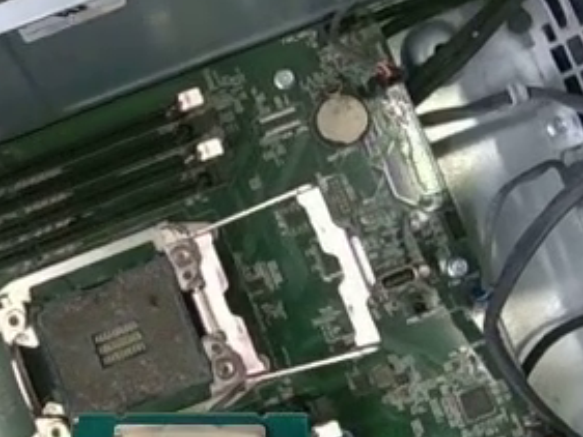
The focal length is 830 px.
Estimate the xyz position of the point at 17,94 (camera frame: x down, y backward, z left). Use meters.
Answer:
(-0.042, -0.266, 0.092)

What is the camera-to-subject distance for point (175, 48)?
0.965ft

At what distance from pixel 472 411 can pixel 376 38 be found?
5.99 inches

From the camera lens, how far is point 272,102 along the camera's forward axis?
33.4 centimetres

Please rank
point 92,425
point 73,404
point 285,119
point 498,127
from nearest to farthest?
1. point 92,425
2. point 73,404
3. point 285,119
4. point 498,127

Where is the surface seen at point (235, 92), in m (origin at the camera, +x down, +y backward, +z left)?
(-0.051, -0.331, 0.023)

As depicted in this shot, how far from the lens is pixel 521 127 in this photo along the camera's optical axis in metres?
0.36

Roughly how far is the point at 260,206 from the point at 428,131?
81mm

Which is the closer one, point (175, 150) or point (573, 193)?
point (573, 193)

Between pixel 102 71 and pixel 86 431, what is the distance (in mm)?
164

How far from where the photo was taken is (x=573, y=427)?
0.36 meters

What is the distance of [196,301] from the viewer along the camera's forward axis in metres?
0.32

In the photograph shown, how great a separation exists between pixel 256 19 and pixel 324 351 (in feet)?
0.43

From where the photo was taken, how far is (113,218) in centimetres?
31.8

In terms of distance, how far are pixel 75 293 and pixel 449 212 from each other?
150 mm

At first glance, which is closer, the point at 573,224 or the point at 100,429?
the point at 100,429

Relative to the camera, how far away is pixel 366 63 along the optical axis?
341 millimetres

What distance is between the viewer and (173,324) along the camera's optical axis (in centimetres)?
31.8

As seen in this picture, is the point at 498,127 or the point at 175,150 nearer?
the point at 175,150

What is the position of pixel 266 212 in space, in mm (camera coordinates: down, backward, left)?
(-3, -331, 11)

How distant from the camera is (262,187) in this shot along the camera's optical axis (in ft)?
1.09

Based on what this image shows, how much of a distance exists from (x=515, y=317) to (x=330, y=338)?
8.0 cm

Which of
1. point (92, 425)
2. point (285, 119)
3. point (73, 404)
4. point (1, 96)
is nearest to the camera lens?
point (92, 425)
